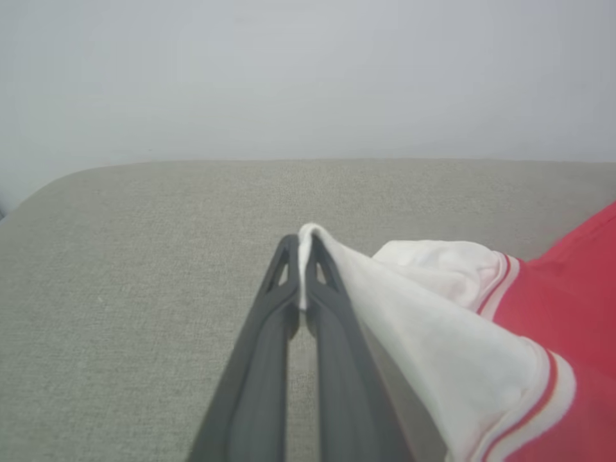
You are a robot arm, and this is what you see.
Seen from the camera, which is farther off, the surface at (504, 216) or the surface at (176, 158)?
surface at (176, 158)
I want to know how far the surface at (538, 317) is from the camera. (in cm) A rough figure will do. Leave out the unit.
21
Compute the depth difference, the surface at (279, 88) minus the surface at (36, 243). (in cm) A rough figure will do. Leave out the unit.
24
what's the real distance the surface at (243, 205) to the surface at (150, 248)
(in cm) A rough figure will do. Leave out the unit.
11
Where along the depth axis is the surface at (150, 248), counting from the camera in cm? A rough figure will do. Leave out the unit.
30
